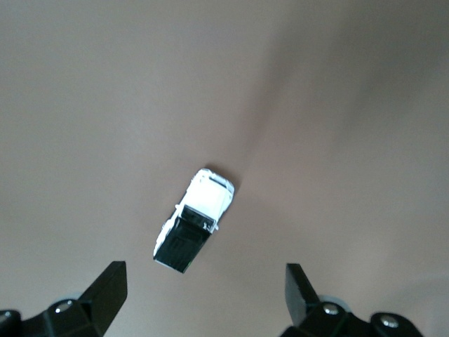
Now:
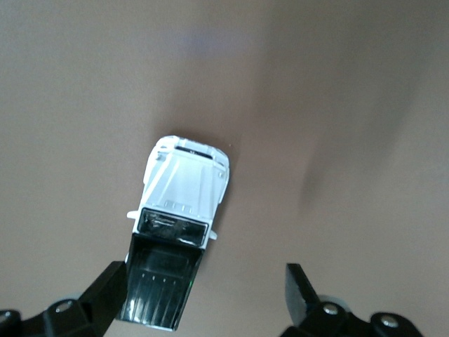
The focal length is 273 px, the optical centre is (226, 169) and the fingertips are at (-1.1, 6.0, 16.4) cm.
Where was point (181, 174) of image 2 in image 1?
[208, 192]
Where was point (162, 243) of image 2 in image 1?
[191, 225]
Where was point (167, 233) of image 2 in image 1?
[194, 220]
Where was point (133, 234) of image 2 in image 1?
[178, 217]
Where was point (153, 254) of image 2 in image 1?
[185, 229]
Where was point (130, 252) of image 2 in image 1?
[175, 225]
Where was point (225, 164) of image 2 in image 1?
[232, 192]
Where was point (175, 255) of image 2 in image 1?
[196, 233]
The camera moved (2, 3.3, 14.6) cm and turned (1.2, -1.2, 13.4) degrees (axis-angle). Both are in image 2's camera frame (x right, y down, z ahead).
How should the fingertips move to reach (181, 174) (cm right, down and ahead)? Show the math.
In image 1: (208, 192)
Lens distortion: small
Without the rotation = (208, 192) rotated by (-1.2, 1.2, -13.4) degrees = (220, 201)
Disparity in x = 220 - 181 = 39 px
Pixels from centre = 220 - 226 = -6 px
Depth = (focal length × move right - pixels from centre × move ahead) / disparity = (273 × 2 - (-6) × 14.6) / 39 = (546 - (-87.6)) / 39 = 633.6 / 39 = 16.2 cm
Right of the camera = (x - centre x) × depth / focal length = (181 - 226) × 16.2 / 273 = -2.7 cm
Down from the camera = (y - centre y) × depth / focal length = (174 - 169) × 16.2 / 273 = 0.3 cm
Offset = (right, down, depth) - fingertips = (-2.7, 0.3, 16.2) - (-1.1, 6.0, 16.4) = (-1.6, -5.7, -0.2) cm
Would closing now pinch that exact spot? no
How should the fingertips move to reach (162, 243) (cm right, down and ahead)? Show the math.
In image 1: (191, 225)
Lens distortion: small
Without the rotation = (191, 225) rotated by (-1.2, 1.2, -13.4) degrees = (211, 237)
Disparity in x = 211 - 162 = 49 px
Pixels from centre = 211 - 226 = -15 px
Depth = (focal length × move right - pixels from centre × move ahead) / disparity = (273 × 2 - (-15) × 14.6) / 49 = (546 - (-219)) / 49 = 765 / 49 = 15.6 cm
Right of the camera = (x - centre x) × depth / focal length = (162 - 226) × 15.6 / 273 = -3.7 cm
Down from the camera = (y - centre y) × depth / focal length = (243 - 169) × 15.6 / 273 = 4.2 cm
Offset = (right, down, depth) - fingertips = (-3.7, 4.2, 15.6) - (-1.1, 6.0, 16.4) = (-2.6, -1.8, -0.8) cm
Would closing now pinch that exact spot? no
